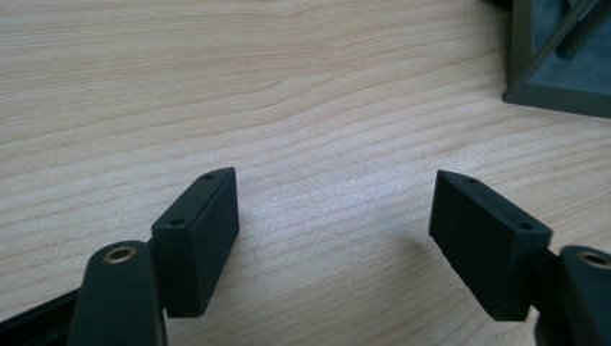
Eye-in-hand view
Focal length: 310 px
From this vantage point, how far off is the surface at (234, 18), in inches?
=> around 6.5 inches
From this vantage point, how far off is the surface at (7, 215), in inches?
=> around 4.1 inches
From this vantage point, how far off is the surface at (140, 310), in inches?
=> around 1.9 inches
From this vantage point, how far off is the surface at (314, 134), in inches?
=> around 5.2 inches
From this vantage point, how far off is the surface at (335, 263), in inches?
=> around 4.2 inches
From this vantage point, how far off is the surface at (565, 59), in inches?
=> around 5.6 inches
